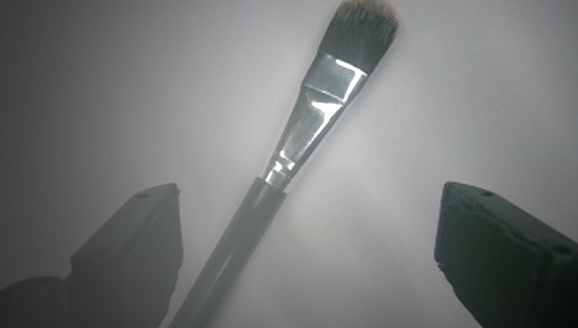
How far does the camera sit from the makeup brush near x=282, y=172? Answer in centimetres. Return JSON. {"result_cm": 12.4}
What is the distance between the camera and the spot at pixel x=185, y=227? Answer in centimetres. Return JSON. {"result_cm": 12.8}
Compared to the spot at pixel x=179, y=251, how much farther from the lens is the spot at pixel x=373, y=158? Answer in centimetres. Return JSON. {"result_cm": 3.7}
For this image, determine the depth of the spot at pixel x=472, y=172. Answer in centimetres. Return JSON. {"result_cm": 13.1}
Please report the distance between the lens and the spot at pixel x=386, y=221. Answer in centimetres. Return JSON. {"result_cm": 13.1}
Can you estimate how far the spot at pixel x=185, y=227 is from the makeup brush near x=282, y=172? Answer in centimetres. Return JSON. {"result_cm": 3.9}
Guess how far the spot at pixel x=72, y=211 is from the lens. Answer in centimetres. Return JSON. {"result_cm": 12.6}
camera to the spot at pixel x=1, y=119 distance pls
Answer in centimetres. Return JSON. {"result_cm": 12.5}
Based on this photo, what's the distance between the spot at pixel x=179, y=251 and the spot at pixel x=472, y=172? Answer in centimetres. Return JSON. {"result_cm": 10.1}
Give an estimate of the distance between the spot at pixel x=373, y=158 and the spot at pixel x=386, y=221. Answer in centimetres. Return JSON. {"result_cm": 2.2}
